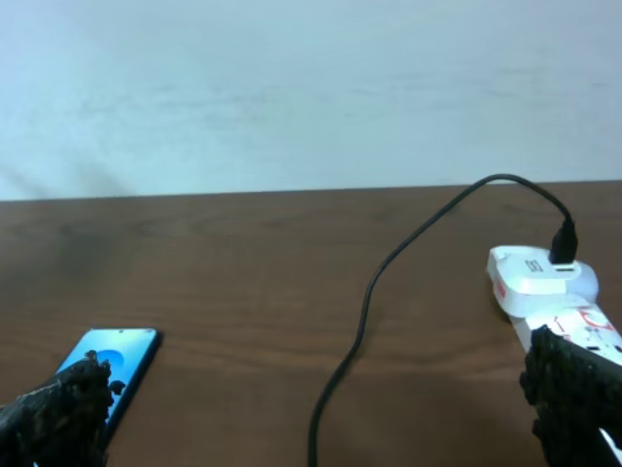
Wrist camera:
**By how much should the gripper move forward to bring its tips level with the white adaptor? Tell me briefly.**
Roughly 20.0 centimeters.

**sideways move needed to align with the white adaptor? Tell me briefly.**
About 18.5 centimeters to the right, I think.

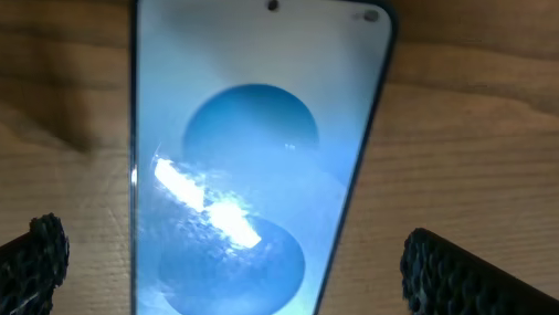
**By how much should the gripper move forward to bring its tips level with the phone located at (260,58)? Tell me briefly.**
Roughly 3.0 centimeters.

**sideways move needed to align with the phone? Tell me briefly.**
About 0.8 centimeters to the right, I think.

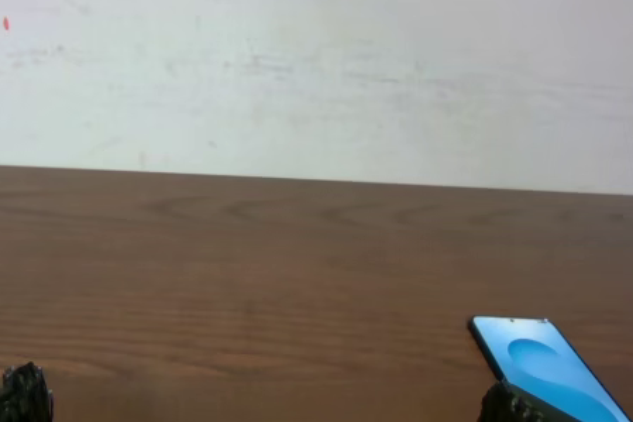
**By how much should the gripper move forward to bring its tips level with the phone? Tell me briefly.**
Roughly 21.9 centimeters.

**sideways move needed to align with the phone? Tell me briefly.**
About 20.8 centimeters to the right, I think.

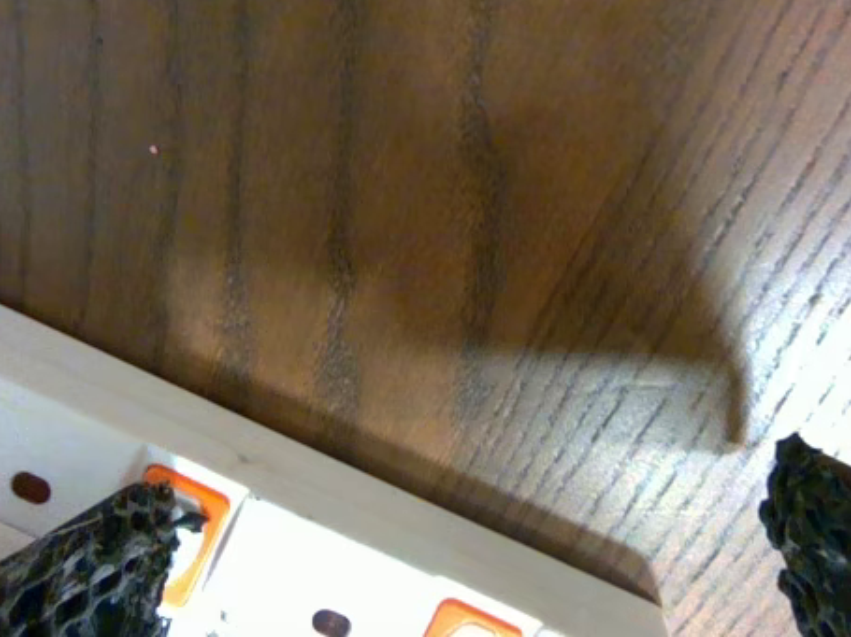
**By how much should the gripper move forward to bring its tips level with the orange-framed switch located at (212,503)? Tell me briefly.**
Roughly 0.5 centimeters.

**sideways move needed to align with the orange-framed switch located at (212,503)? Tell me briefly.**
About 3.8 centimeters to the left, I think.

